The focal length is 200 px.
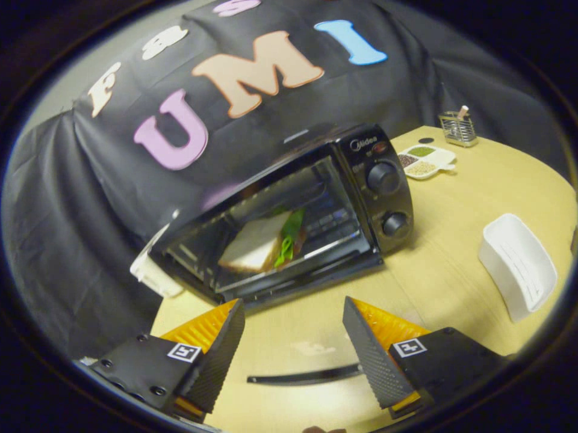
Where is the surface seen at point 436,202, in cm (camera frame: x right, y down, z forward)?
(25.4, -3.0, 27.3)

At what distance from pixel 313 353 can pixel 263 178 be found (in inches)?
8.96

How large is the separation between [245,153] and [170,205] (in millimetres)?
422

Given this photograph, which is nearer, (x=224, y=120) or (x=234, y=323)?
(x=234, y=323)

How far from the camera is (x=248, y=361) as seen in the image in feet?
0.637

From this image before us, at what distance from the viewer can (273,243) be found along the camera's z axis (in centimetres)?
22.1

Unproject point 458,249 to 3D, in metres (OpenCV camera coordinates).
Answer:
(0.221, 0.047, 0.184)

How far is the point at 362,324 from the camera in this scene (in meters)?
0.092

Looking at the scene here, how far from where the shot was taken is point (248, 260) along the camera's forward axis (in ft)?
0.714

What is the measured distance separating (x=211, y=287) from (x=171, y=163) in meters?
0.624

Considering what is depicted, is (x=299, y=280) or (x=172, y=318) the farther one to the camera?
(x=172, y=318)

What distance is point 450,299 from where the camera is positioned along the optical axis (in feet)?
0.465

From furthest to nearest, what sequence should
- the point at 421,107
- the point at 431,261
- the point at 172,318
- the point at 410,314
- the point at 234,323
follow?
the point at 421,107 > the point at 172,318 > the point at 431,261 > the point at 410,314 > the point at 234,323

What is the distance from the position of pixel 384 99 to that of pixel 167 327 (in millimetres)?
1035

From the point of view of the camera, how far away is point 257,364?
0.608 feet

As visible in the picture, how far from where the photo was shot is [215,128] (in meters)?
0.593

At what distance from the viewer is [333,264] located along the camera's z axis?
0.790 ft

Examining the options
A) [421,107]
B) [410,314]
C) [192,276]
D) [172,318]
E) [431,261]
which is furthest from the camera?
[421,107]

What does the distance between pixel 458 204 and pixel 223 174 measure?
0.712 m

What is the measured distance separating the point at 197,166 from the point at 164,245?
54.8cm

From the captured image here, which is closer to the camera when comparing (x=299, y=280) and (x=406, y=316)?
(x=406, y=316)

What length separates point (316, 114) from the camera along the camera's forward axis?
1.902ft

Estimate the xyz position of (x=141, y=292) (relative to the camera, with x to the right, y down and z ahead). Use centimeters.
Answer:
(-66.4, 37.6, 62.9)
